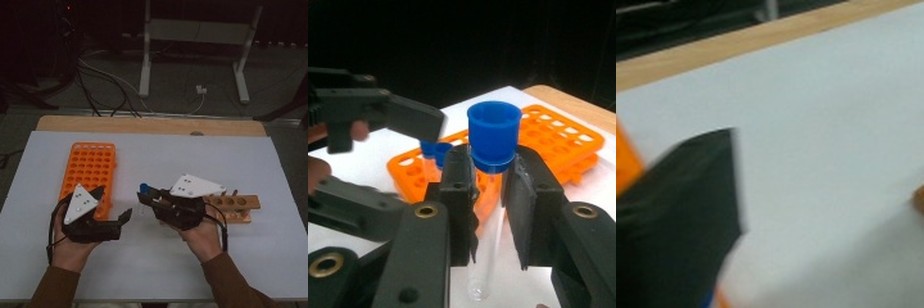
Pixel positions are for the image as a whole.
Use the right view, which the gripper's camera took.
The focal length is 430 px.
The spot at pixel [897, 73] is at a depth of 0.399m.
Depth-wise, of the spot at pixel [915, 97] and the spot at pixel [699, 51], the nearer is the spot at pixel [915, 97].
The direct distance between the spot at pixel [797, 295] and the spot at pixel [699, 51] works out to 0.343m.
From the lens, the spot at pixel [797, 295] is about 0.236m away.
From the lens, the spot at pixel [661, 95] is about 0.403m away.
As for the spot at pixel [677, 8] and the spot at pixel [709, 212], the farther away is the spot at pixel [677, 8].
The distance from the spot at pixel [677, 8] to the spot at pixel [897, 73] is 1.935m.
